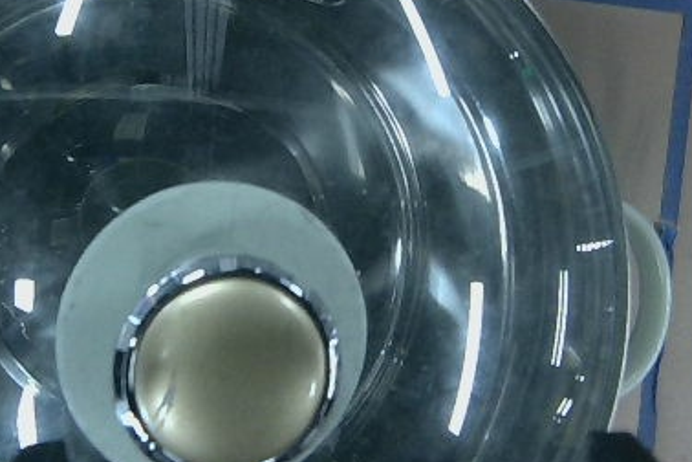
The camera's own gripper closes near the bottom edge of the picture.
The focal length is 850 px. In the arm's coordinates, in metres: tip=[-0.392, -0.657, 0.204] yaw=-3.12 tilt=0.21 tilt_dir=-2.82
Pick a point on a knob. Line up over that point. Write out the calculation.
Knob: pixel (227, 373)
Spot straight below the gripper: (314, 445)
Offset right in the picture ≈ -0.017 m
Offset up in the picture ≈ 0.016 m
Picture right, in the arm's axes = (cos(yaw), sin(yaw)) = (cos(-3.12), sin(-3.12)) = (-1.000, -0.022)
Picture up, in the arm's axes = (-sin(yaw), cos(yaw)) = (0.022, -1.000)
Move = offset right · picture right + offset up · picture up = -0.017 · (-1.000, -0.022) + 0.016 · (0.022, -1.000) = (0.017, -0.016) m
Target = tip + move = (-0.392, -0.657) + (0.017, -0.016) = (-0.375, -0.673) m
Distance to move = √(0.017² + (-0.016)²) = 0.023 m
Lined up already (within 0.02 m)? 0.023 ≥ 0.02, so no
